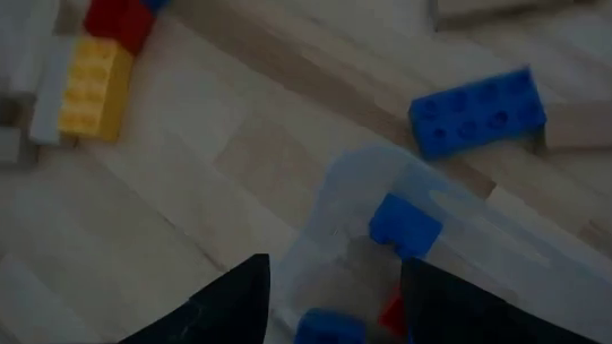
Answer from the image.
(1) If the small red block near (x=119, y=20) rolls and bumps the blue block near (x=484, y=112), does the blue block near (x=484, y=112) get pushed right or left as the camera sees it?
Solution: right
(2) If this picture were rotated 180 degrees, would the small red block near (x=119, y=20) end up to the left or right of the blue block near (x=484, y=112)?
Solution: right
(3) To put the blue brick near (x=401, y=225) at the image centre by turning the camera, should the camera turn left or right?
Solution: right
